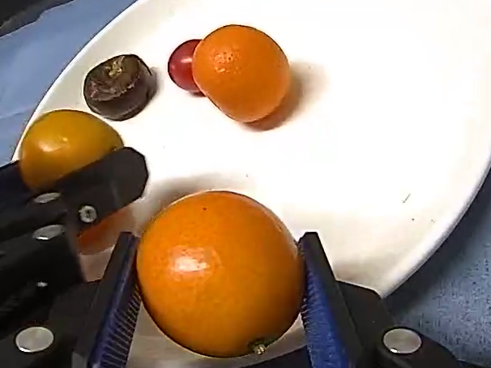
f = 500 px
teleop here, will the orange at [219, 268] fit between the pads at 8.8 centimetres open?
=> Yes
What's the camera's distance to the orange at [219, 268]? I need it in centimeters.
=> 9.8 centimetres
